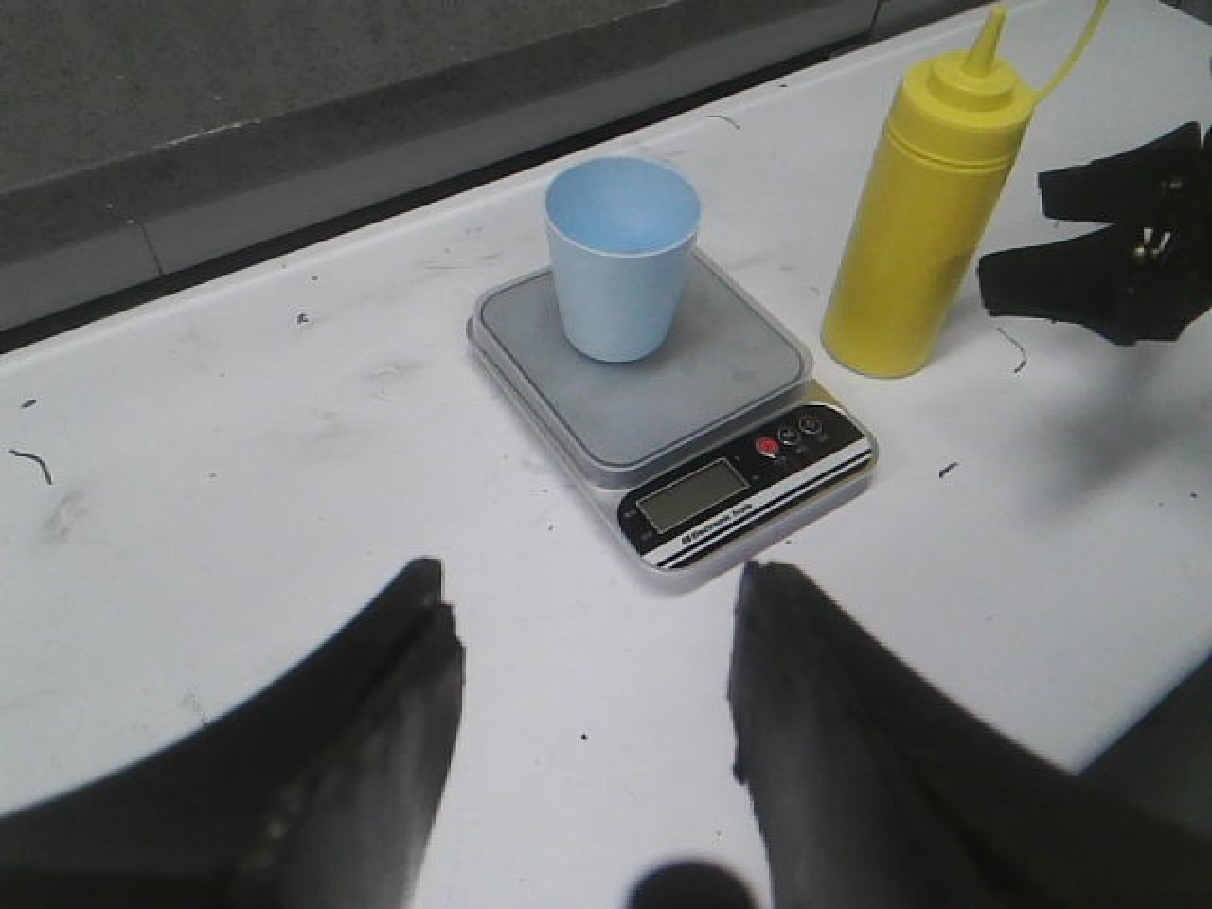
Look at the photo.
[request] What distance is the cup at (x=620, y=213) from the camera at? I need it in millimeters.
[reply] Roughly 464 millimeters.
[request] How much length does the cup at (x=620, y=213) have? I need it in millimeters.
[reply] About 100 millimeters, I think.
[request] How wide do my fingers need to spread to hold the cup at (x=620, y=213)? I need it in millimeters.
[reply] Something like 64 millimeters.
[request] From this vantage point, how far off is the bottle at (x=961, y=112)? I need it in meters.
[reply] Close to 0.414 meters.
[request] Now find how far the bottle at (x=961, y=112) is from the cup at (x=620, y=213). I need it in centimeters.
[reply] approx 16.2 centimeters
